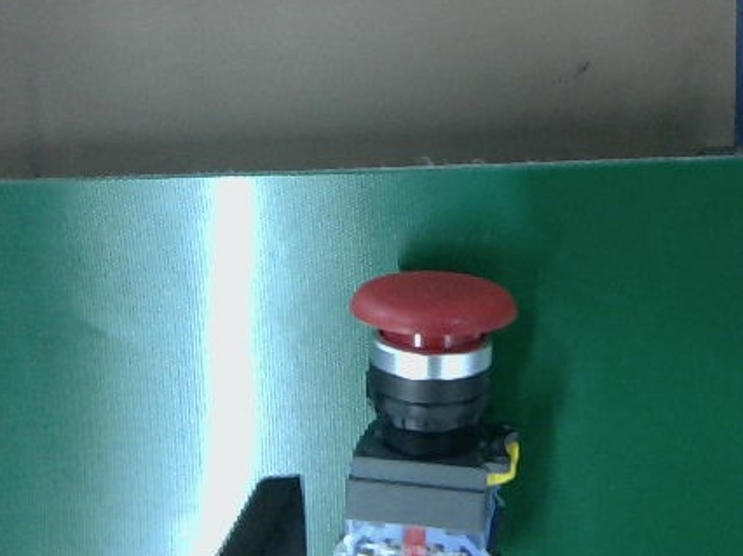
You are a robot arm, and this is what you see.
Operator: the red button relative to the jaws, all three axes please
I need it in meters. No need to be exact.
Robot: To get to the red button: 0.03 meters to the left, 0.03 meters up and 0.03 meters forward.
